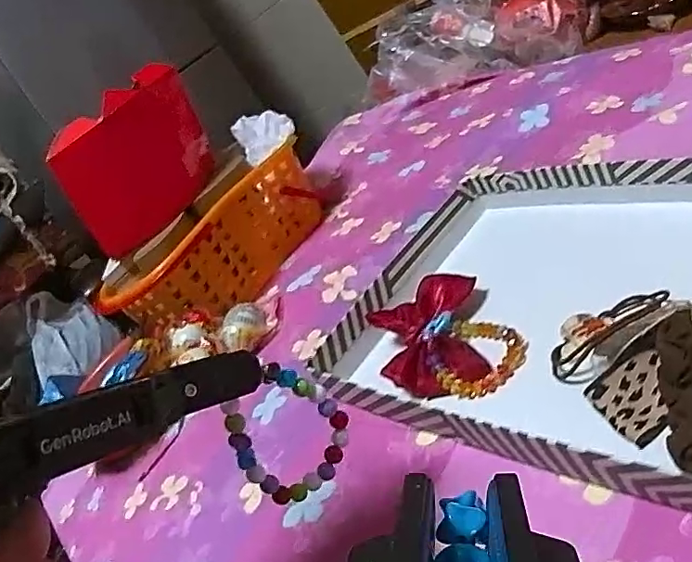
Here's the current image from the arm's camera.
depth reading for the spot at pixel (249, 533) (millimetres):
366
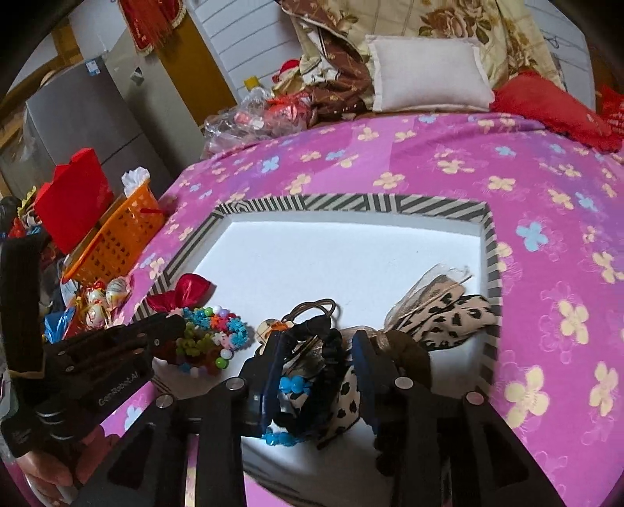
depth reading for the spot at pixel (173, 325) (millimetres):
168
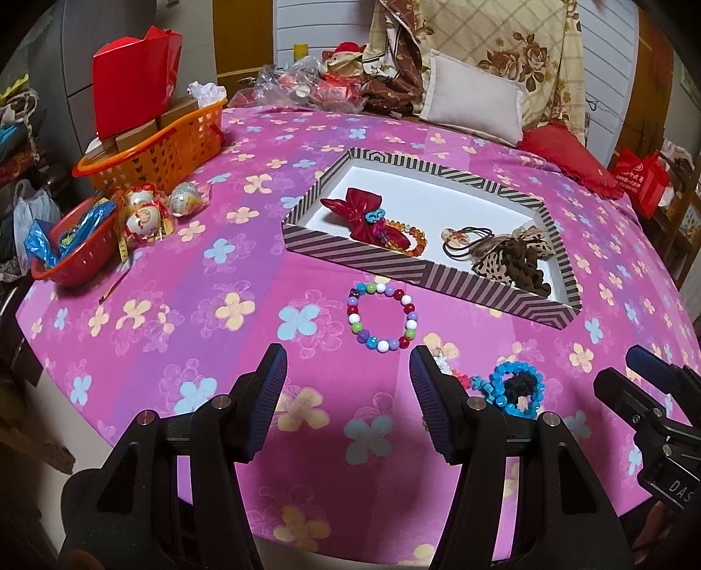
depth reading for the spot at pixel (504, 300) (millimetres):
230
